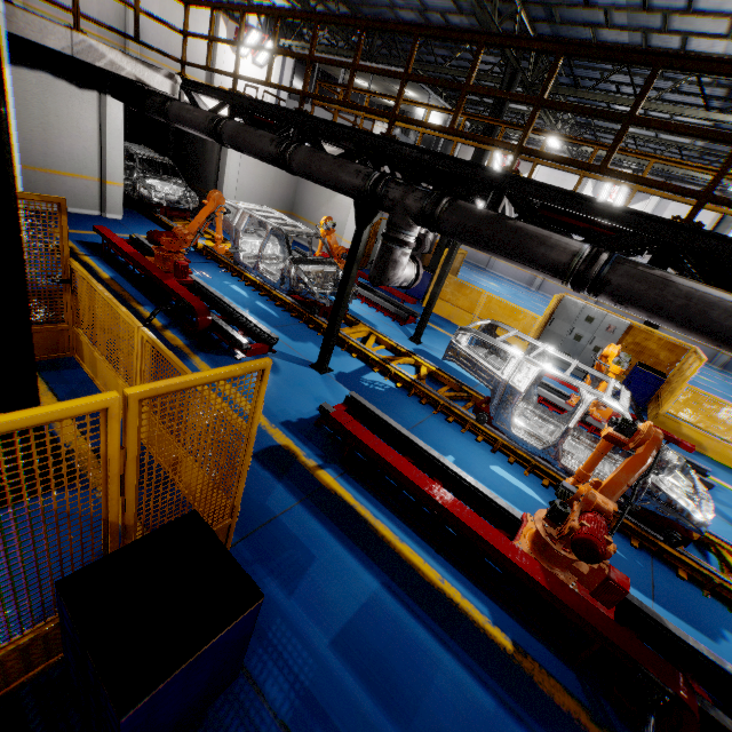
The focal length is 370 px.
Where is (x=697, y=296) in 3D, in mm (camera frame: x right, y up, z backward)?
(3120, 652, -3449)

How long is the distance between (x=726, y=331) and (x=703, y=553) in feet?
16.4

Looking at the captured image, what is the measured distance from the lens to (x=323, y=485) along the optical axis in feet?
15.8

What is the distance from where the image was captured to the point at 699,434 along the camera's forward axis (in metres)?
9.89

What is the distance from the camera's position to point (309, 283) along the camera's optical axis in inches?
342

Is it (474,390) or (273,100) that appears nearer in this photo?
(474,390)

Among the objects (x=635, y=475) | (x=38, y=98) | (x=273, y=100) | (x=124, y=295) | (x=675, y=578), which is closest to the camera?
(x=635, y=475)

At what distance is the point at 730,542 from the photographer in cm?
664

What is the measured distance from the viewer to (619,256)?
383 centimetres

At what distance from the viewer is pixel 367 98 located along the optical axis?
9.87m

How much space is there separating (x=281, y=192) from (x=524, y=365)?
1389 cm

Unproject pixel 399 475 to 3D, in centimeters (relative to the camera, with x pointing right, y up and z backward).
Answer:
(42, -137, -461)

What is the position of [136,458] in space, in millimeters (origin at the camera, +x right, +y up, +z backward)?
(-1401, -563, -2236)

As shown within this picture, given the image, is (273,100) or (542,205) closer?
(542,205)

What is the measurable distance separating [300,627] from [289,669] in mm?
323

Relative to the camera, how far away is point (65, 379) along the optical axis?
5.01 meters

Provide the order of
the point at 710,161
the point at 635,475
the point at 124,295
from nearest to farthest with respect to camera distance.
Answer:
the point at 635,475, the point at 124,295, the point at 710,161

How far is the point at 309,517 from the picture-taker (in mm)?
4316

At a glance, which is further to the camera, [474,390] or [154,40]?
[154,40]

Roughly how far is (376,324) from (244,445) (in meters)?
8.06

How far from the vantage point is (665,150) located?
1688cm

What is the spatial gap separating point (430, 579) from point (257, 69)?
25904 mm

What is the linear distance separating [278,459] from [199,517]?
7.87 feet
